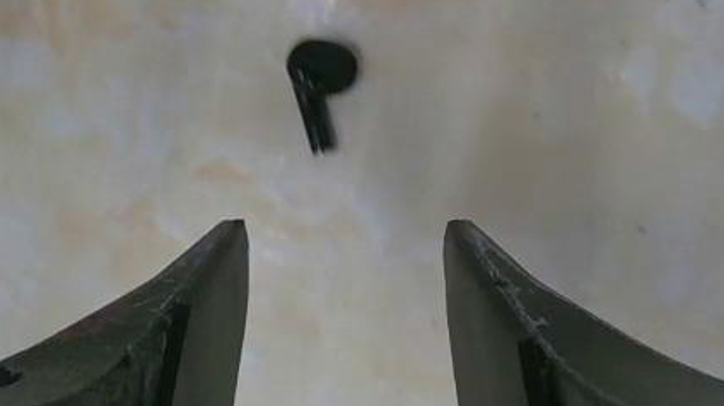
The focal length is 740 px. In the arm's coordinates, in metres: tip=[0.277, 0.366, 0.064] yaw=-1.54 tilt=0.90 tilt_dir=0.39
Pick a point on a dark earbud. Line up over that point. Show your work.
Dark earbud: at (321, 65)
Spot straight below the gripper: (423, 206)
Gap right in the image ~ -0.025 m
Gap up in the image ~ 0.037 m
Image right, in the arm's axes = (cos(yaw), sin(yaw)) = (cos(-1.54), sin(-1.54)) = (0.031, -1.000)
Image up, in the arm's axes = (-sin(yaw), cos(yaw)) = (1.000, 0.031)
Move = gap right * image right + gap up * image up = -0.025 * (0.031, -1.000) + 0.037 * (1.000, 0.031) = (0.036, 0.026) m
New position = tip + move = (0.277, 0.366) + (0.036, 0.026) = (0.313, 0.392) m
Distance to move = sqrt(0.036**2 + 0.026**2) = 0.044 m
Lined up already (within 0.02 m)? 0.044 >= 0.02, so no
